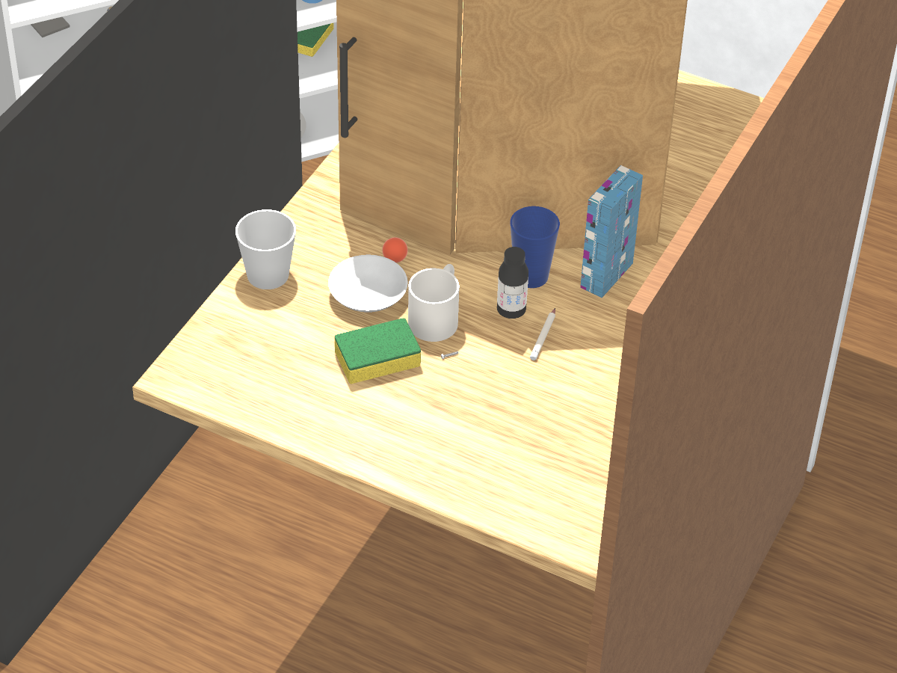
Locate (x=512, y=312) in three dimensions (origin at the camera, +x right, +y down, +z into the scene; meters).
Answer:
(0.093, -0.034, 3.217)

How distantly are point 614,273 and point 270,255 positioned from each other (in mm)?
505

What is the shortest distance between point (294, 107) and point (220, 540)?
0.810 meters

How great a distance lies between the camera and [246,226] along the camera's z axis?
3.239 m

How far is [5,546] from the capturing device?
3676mm

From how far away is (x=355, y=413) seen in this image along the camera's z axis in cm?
309.0

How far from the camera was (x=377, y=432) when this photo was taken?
3.067 m

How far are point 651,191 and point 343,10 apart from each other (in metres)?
0.532

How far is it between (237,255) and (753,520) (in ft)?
3.535

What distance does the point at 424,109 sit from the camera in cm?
313.9

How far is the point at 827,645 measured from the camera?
390.8 cm

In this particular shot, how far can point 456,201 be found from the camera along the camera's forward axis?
3.382 m

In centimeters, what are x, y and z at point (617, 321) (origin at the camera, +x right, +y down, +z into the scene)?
(24.6, -2.1, 322.6)

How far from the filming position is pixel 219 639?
3888 millimetres

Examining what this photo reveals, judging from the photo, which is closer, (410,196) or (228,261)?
(410,196)

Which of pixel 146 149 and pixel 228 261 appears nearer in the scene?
pixel 146 149

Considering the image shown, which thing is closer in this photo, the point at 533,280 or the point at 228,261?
the point at 533,280

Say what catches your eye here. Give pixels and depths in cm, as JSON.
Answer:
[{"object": "sponge", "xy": [377, 351], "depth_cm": 312.7}, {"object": "bowl", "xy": [368, 283], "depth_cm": 326.4}]
